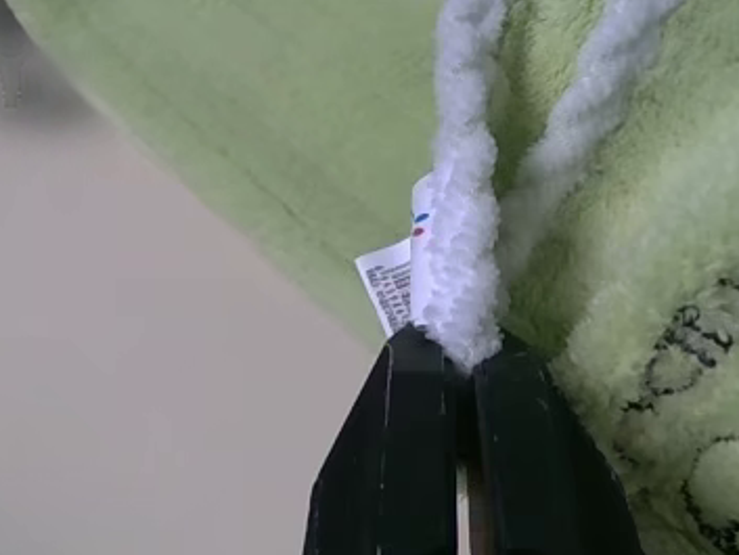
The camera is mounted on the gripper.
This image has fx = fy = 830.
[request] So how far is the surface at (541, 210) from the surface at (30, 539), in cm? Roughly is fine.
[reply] roughly 16 cm
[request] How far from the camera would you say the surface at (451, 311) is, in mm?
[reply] The depth is 123 mm.
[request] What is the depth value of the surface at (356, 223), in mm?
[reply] 216 mm from the camera.
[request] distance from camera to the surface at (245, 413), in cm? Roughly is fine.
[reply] I'd say 21 cm.
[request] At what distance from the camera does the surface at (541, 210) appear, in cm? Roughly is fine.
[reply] Depth: 16 cm.
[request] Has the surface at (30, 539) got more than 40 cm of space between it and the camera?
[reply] No
